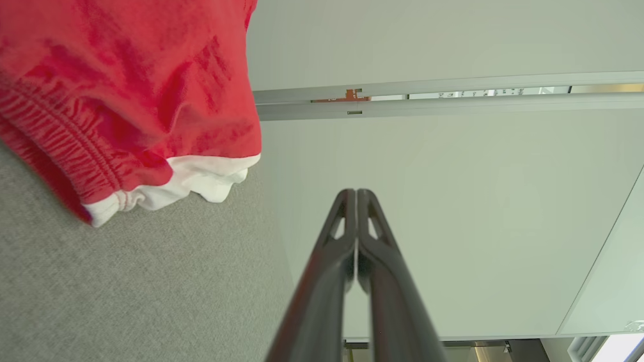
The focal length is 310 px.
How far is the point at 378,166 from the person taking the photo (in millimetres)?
799

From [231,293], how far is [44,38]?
263 mm

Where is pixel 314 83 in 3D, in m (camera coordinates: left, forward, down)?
(0.015, 0.710, -0.222)

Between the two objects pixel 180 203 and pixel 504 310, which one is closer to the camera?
pixel 180 203

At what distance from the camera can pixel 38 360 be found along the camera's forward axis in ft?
0.47

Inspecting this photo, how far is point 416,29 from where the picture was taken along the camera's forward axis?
2.050ft

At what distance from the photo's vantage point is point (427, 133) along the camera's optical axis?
2.420 feet

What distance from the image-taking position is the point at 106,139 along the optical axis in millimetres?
142

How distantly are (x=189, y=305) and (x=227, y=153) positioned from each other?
12.7 cm

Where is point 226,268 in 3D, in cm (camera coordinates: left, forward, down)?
(9.2, 30.9, 8.5)

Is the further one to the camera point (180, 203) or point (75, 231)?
point (180, 203)

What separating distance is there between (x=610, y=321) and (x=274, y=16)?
56.88 inches

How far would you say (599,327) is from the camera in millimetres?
1018

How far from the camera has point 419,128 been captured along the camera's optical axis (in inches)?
28.94

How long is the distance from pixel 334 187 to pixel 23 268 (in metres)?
0.72

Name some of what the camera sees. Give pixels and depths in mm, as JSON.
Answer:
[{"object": "garment", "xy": [103, 78], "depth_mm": 131}]

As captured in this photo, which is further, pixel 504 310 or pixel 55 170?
pixel 504 310

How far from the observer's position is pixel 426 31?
24.55 inches
